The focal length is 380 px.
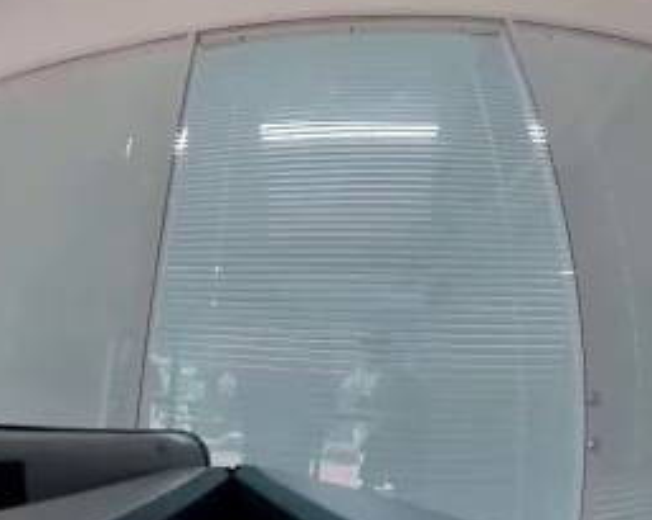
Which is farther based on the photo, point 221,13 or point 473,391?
point 221,13

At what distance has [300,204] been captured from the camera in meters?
1.104

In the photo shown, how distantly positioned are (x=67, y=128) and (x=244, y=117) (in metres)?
0.717

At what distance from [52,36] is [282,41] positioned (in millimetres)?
1165

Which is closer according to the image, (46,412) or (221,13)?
(46,412)

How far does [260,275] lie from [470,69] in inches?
39.41

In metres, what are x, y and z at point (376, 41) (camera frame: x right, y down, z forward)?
(0.206, -0.775, 1.307)

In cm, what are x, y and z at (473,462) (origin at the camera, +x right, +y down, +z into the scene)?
(38.3, 49.2, 89.0)

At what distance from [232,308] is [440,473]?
26.86 inches

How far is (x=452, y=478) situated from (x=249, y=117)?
3.909 feet

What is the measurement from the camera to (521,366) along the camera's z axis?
96.6cm

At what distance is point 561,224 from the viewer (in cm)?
108.3

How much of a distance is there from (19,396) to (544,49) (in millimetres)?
2169

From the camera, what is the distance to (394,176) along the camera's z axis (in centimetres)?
113.2

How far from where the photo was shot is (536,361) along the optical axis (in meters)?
0.970

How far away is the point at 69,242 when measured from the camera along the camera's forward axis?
3.501 ft

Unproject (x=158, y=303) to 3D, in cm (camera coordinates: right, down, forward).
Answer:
(-47.0, 12.2, 100.8)

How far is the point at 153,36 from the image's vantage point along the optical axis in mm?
1339

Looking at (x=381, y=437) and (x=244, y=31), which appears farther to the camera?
(x=244, y=31)

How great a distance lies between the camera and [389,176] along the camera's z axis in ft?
3.713

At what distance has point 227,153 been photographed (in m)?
1.162
